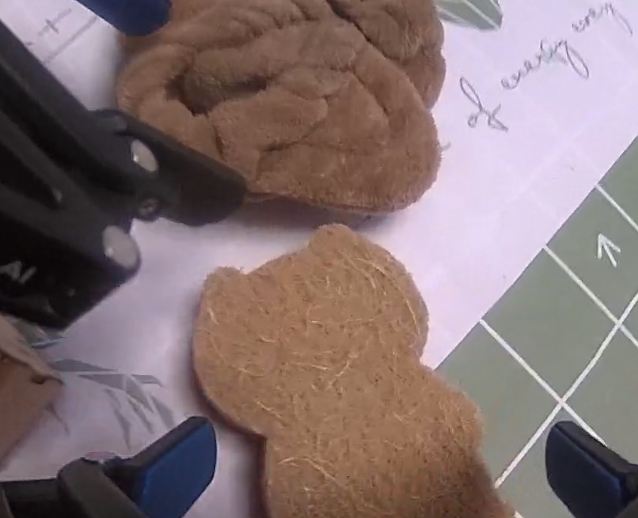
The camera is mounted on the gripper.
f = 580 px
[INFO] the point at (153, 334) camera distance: 0.210m.
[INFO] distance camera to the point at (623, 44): 0.294m.
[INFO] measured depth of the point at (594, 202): 0.254m.
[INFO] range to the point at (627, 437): 0.218m.
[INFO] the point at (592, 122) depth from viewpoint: 0.270m.
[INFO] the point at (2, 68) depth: 0.080m.
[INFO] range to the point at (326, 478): 0.171m.
